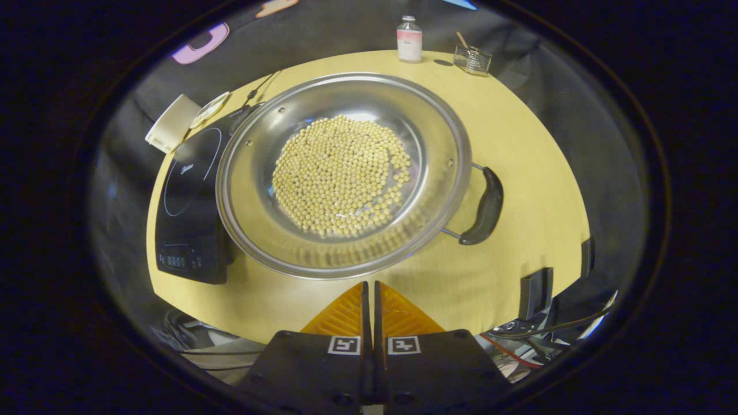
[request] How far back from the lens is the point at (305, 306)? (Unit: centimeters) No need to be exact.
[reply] About 20 cm.
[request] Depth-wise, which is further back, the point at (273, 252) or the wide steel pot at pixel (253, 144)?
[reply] Probably the wide steel pot at pixel (253, 144).
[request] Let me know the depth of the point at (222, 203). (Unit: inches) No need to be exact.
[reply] 7 in, roughly.
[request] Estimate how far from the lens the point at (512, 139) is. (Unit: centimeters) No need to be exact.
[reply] The camera is 23 cm from the point at (512, 139).
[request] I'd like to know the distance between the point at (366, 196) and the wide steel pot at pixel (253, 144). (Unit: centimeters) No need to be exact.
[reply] About 18 cm apart.
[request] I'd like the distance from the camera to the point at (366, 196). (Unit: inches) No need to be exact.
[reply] Somewhere near 9 in.
